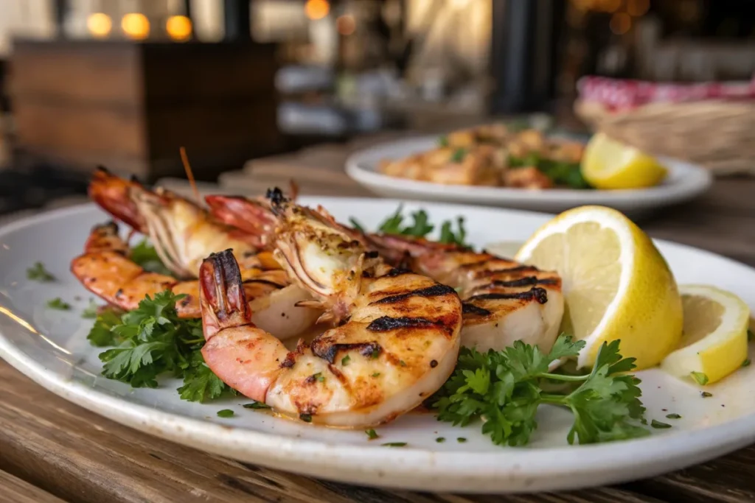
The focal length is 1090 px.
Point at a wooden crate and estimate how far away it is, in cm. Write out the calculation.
Location: (144, 105)
Edges: (12, 101), (275, 107)
Apparent size = sqrt((275 - 12)^2 + (107 - 101)^2) = 263 px
Actual size: about 27.1 cm
Distance from the camera = focal length * actual size / apparent size = 1090 * 27.1 / 263 = 112.3 cm
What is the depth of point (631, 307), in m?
0.390
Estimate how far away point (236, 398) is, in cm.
36.1
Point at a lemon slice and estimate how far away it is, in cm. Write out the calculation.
Location: (609, 283)
Edges: (555, 218), (666, 353)
Apparent size = sqrt((666 - 555)^2 + (353 - 218)^2) = 175 px
Actual size: about 6.6 cm
Distance from the camera = focal length * actual size / apparent size = 1090 * 6.6 / 175 = 41.1 cm
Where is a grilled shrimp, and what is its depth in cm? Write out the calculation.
Location: (347, 353)
Edges: (202, 302), (456, 356)
Apparent size = sqrt((456 - 202)^2 + (356 - 302)^2) = 260 px
Actual size: about 8.5 cm
Distance from the camera = focal length * actual size / apparent size = 1090 * 8.5 / 260 = 35.6 cm
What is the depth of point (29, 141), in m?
1.184
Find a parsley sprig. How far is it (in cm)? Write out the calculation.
Location: (524, 392)
Edges: (441, 389), (638, 398)
Apparent size = sqrt((638 - 441)^2 + (398 - 389)^2) = 197 px
Actual size: about 6.3 cm
Distance from the camera = focal length * actual size / apparent size = 1090 * 6.3 / 197 = 34.9 cm
